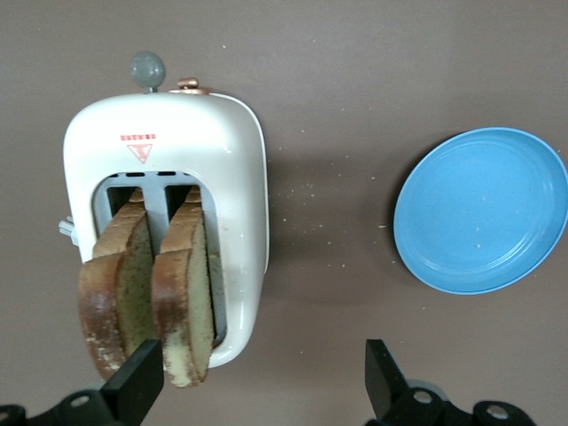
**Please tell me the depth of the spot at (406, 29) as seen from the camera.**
0.349 m

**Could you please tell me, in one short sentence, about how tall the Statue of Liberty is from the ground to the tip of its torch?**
It is about 93 metres tall, including its pedestal.

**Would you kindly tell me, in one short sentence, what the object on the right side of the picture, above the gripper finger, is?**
It is a round blue plate.

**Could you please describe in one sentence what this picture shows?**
A white toaster with two slices of bread in its slots sits beside a round blue plate on a brownish-grey surface strewn with crumbs, with two black gripper fingers at the bottom edge.

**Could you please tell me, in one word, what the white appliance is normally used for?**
Toasting

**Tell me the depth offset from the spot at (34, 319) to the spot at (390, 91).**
-0.087 m

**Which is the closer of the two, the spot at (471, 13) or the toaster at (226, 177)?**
The toaster at (226, 177)

